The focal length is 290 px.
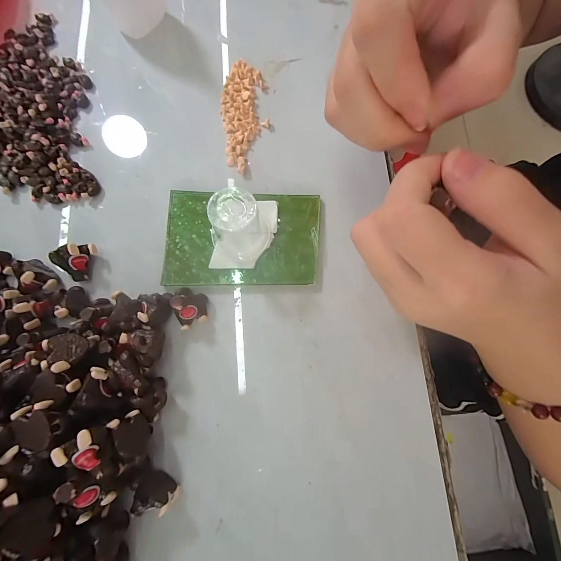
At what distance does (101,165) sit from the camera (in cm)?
21.2

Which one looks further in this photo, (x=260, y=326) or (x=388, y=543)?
(x=388, y=543)

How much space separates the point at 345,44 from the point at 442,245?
0.093m

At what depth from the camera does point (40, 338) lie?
0.168m

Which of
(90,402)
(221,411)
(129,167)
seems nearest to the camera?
(90,402)

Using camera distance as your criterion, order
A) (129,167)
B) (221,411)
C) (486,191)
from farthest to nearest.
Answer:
(129,167) → (221,411) → (486,191)

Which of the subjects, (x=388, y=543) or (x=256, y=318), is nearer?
(x=256, y=318)

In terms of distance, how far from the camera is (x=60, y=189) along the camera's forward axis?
0.659 feet

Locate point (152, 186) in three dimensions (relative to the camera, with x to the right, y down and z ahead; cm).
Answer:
(-9.4, -6.9, 20.9)

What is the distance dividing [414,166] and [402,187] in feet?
0.036

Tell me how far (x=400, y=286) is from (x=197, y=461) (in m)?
0.151

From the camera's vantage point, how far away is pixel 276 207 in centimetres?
19.7

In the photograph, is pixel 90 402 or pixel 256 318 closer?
pixel 90 402

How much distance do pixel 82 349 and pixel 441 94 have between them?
20.9 cm

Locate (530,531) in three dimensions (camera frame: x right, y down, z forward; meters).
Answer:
(0.669, 0.672, 0.763)

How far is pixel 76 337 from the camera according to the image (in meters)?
0.158

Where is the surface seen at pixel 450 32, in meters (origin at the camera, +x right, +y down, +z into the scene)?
(0.072, -0.105, 0.121)

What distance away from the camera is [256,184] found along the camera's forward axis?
0.205m

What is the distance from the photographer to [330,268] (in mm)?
192

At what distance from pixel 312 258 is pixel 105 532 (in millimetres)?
182

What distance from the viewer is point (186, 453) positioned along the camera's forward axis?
0.168 metres

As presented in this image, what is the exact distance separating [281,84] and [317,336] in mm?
199

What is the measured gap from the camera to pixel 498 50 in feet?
0.346
